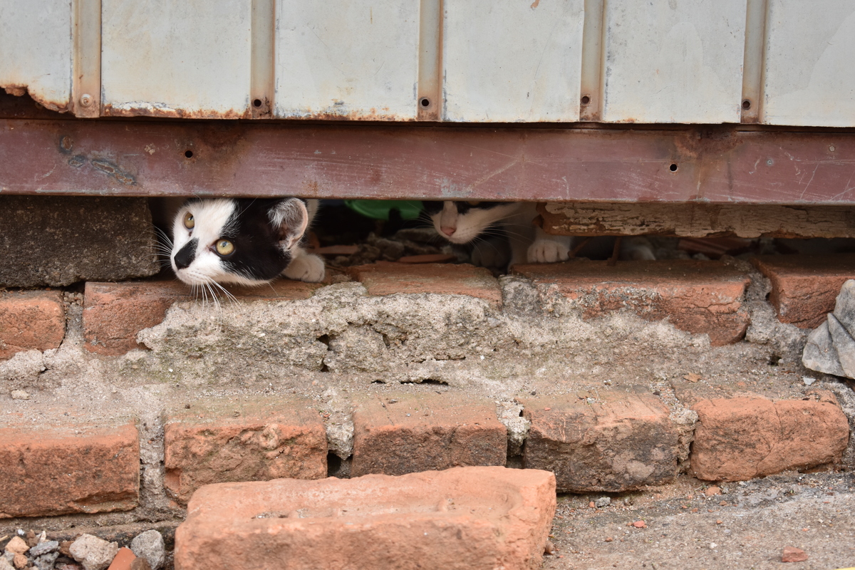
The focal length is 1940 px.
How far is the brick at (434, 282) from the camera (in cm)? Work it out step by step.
Endpoints: (349, 273), (500, 286)
Physical size ≈ 12.1 cm
Size in the image = √((500 − 349)² + (286 − 273)²) = 152 px
Distance = focal length × physical size ÷ size in the image = 1940 × 12.1 ÷ 152 = 154.4 cm
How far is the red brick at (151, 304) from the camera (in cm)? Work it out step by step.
Endpoints: (83, 293), (318, 287)
Physical size ≈ 18.4 cm
Size in the image = √((318 − 83)² + (293 − 287)²) = 235 px
Distance = focal length × physical size ÷ size in the image = 1940 × 18.4 ÷ 235 = 151.9 cm
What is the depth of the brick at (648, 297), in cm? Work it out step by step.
Endpoints: (515, 273), (746, 274)
Physical size ≈ 18.7 cm
Size in the image = √((746 − 515)² + (274 − 273)²) = 231 px
Distance = focal length × physical size ÷ size in the image = 1940 × 18.7 ÷ 231 = 157.0 cm
